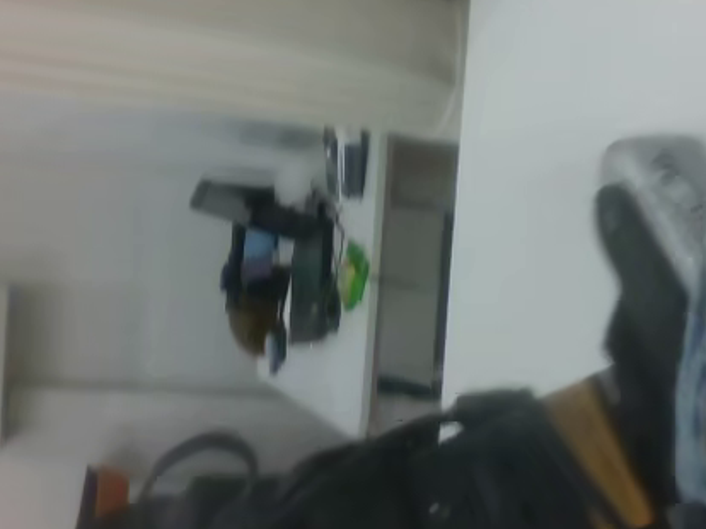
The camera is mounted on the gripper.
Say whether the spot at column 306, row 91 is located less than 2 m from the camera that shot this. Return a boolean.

true

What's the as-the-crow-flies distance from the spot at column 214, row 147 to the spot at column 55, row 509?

~1.35 m

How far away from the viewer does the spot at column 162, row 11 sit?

~0.92 m

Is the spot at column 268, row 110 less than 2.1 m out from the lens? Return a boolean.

true

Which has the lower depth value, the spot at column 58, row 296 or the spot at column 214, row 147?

the spot at column 214, row 147

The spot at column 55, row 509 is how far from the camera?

~3.34 m

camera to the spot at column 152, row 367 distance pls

~3.37 m

